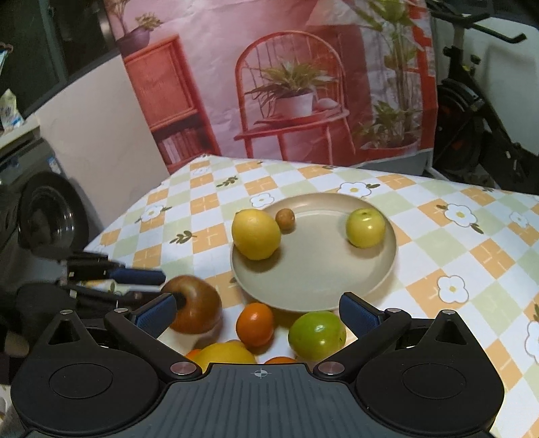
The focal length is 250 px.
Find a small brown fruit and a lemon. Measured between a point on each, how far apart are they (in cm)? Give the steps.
Small brown fruit: at (285, 219), depth ≈ 33.0 cm
Lemon: at (256, 234), depth ≈ 28.1 cm
Gap in the image plane ≈ 4.3 cm
Depth gap = 33.0 - 28.1 = 4.9 cm
Total distance = √(gap in the image plane² + depth gap²) = √(4.3² + 4.9²) = 6.5 cm
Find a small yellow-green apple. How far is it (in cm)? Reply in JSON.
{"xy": [366, 227], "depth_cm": 26.0}
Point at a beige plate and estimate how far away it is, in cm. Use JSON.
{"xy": [313, 266], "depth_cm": 28.2}
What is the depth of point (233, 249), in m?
0.304
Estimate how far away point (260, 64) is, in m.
0.707
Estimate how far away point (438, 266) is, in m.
0.232
